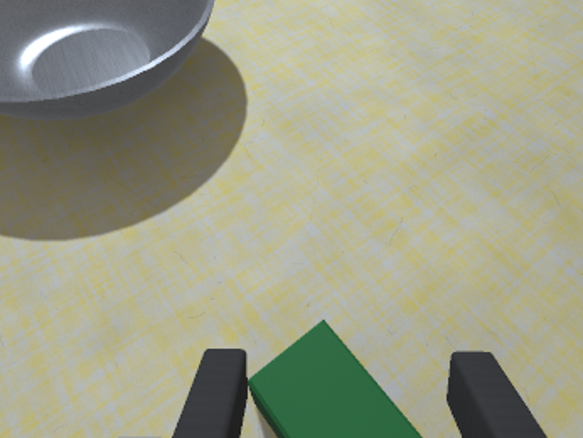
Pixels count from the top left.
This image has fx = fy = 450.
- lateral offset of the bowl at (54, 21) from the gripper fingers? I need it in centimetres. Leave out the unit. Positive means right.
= -16.2
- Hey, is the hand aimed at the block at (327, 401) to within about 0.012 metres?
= no
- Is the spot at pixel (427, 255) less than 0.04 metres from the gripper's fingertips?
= no
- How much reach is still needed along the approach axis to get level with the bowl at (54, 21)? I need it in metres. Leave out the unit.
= 0.202
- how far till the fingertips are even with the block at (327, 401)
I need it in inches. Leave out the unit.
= 0.9
